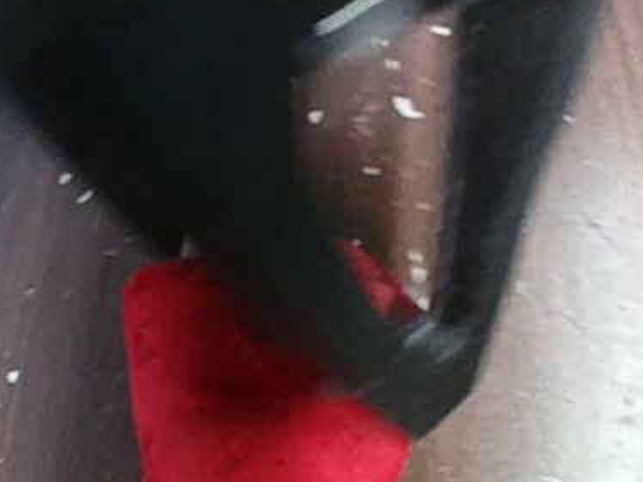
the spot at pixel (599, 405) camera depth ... 10.3 cm.
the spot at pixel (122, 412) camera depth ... 11.9 cm.
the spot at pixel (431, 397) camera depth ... 7.0 cm.
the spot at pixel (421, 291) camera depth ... 11.7 cm.
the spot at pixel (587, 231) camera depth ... 11.5 cm.
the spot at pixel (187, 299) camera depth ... 7.8 cm.
